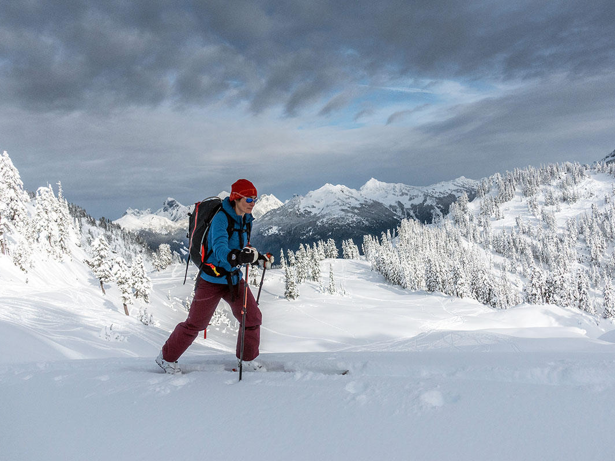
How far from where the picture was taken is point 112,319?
22.5 meters

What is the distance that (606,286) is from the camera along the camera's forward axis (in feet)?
252

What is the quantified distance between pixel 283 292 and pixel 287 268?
51.2 feet

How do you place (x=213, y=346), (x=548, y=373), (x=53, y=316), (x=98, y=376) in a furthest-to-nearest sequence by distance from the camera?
(x=213, y=346)
(x=53, y=316)
(x=98, y=376)
(x=548, y=373)

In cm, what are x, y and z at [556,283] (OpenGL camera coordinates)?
(5373, -1136, -7072)

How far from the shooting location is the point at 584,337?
20.4ft

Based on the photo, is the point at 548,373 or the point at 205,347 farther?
the point at 205,347

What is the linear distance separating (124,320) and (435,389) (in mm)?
25476

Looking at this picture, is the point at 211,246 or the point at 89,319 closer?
the point at 211,246

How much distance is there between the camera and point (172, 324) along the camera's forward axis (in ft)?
140

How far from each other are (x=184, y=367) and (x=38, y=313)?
50.6 ft

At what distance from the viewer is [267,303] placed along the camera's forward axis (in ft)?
202

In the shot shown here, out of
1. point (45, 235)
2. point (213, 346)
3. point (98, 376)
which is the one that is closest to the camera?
point (98, 376)

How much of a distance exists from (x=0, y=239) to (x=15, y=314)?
3857 centimetres

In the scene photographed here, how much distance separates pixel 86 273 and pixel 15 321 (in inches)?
2282

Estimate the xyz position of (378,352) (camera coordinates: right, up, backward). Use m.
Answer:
(1.20, -2.04, -5.60)

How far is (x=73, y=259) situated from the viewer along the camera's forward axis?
6766cm

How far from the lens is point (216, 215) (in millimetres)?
4832

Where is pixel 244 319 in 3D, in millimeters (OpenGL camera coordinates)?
(-947, -1334, -5074)

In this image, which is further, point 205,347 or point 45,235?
point 45,235

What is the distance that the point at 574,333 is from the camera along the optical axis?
43.9 feet

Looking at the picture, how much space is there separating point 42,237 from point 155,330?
45.0 meters

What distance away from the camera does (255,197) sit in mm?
4994
